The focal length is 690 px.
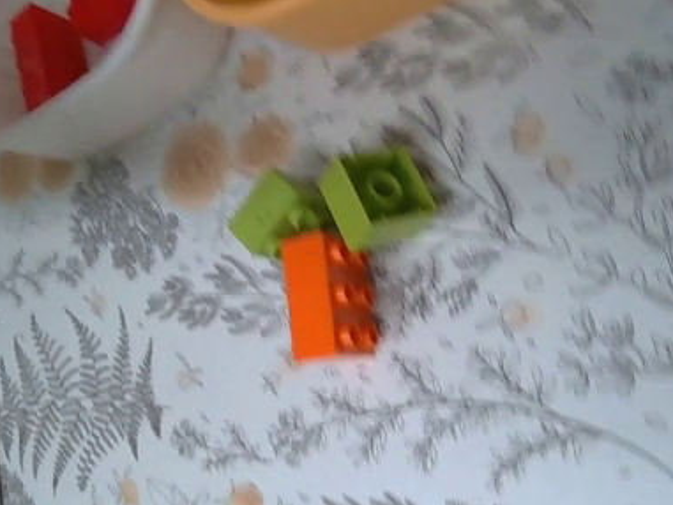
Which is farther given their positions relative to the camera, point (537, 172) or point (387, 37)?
point (387, 37)

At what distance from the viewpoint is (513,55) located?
0.268 meters

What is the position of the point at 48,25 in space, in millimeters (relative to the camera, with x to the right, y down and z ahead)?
(-153, -120, 369)

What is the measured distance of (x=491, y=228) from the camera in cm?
26.2

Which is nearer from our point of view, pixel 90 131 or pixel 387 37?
pixel 387 37

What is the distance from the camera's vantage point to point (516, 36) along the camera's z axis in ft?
0.879

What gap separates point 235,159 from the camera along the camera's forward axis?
328mm

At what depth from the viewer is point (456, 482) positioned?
254 mm

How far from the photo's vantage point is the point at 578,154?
250 millimetres

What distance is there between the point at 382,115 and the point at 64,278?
8.03 inches

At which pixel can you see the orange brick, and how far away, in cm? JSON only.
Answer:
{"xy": [331, 295], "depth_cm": 25.7}

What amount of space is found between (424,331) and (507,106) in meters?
0.090

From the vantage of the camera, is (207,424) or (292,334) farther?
(207,424)

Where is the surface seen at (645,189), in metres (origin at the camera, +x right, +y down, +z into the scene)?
(0.104, -0.021, 0.237)

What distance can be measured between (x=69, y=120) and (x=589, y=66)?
0.223m

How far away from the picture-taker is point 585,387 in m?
0.237

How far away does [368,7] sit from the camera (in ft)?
0.891

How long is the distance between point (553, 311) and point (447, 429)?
5.9cm
